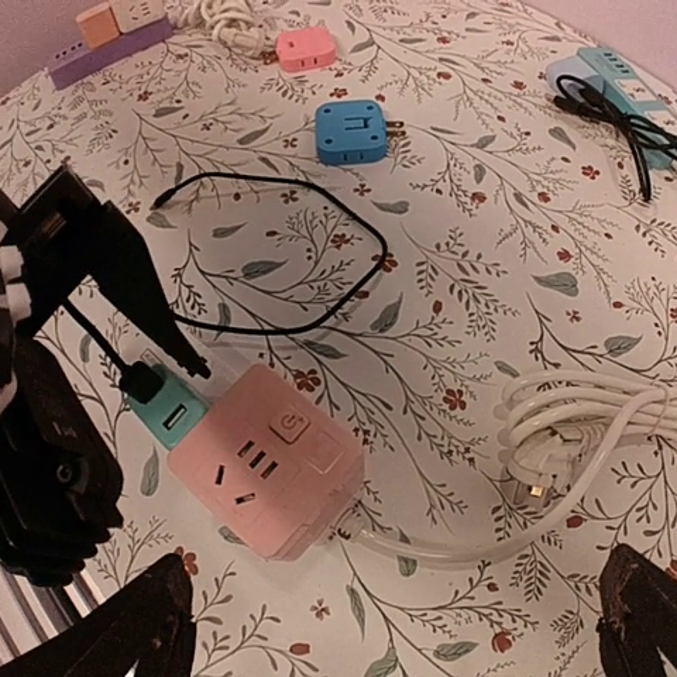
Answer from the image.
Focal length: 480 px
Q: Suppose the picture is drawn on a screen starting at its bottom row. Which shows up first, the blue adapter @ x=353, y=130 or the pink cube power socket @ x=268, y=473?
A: the pink cube power socket
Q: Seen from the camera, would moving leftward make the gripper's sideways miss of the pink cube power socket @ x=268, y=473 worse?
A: no
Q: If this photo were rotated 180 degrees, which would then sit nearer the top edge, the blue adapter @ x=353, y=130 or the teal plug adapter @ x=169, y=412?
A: the teal plug adapter
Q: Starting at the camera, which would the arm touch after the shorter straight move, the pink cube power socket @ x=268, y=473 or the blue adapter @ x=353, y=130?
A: the pink cube power socket
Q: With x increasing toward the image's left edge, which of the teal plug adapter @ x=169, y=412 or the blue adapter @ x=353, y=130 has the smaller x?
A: the blue adapter
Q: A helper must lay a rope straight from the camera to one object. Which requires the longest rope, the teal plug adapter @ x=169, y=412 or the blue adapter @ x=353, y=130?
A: the blue adapter
